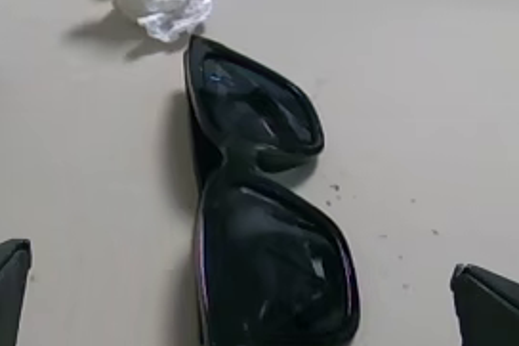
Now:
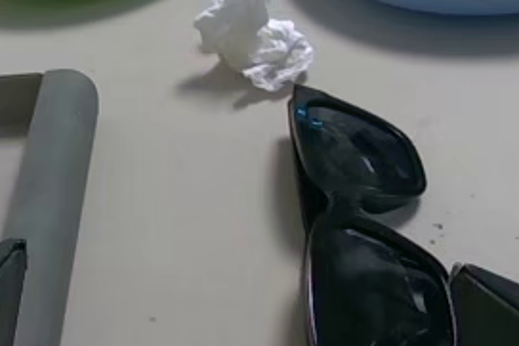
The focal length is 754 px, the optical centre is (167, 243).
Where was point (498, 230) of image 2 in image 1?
[394, 192]
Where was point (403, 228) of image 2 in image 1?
[299, 188]
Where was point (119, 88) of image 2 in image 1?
[3, 32]
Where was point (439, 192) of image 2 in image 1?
[335, 150]
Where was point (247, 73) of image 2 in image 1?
[141, 22]
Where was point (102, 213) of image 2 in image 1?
out of view
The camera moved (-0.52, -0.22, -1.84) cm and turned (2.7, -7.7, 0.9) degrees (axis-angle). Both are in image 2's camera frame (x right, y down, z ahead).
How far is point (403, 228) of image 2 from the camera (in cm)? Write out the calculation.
Match in image 1: (299, 188)
Lens distortion: small
Corrected for the turn = (299, 188) rotated by (-2.7, 7.7, -0.9) degrees = (406, 219)
Shift in y = 219 − 228 = -9 px, too small to triangulate
Depth ≈ 28.4 cm
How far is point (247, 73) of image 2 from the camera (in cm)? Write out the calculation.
Match in image 1: (141, 22)
Lens distortion: small
Corrected for the turn = (141, 22) rotated by (-2.7, 7.7, -0.9) degrees = (239, 59)
Shift in y = 59 − 73 = -14 px
Pixels from centre = 59 − 243 = -184 px
Depth = (focal length × move down − pixels from centre × move ahead) / shift = (754 × (-0.22) − (-184) × (-1.84)) / (-14) = (-165.88 − 338.56) / (-14) = -504.44 / (-14) = 36.0 cm
